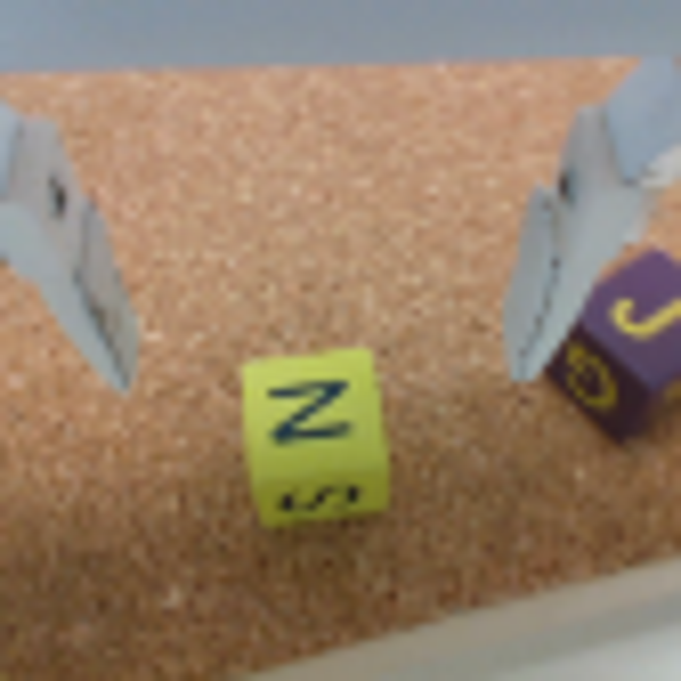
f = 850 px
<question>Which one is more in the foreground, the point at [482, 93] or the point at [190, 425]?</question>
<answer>The point at [190, 425]</answer>
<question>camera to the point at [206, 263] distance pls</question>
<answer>0.286 metres</answer>
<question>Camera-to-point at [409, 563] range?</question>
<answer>0.230 metres</answer>
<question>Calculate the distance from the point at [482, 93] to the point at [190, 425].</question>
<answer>0.171 metres</answer>
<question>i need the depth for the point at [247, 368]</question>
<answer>0.224 metres</answer>
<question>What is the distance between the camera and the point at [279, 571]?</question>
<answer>0.230 metres</answer>
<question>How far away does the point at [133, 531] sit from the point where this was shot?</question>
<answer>0.237 metres</answer>
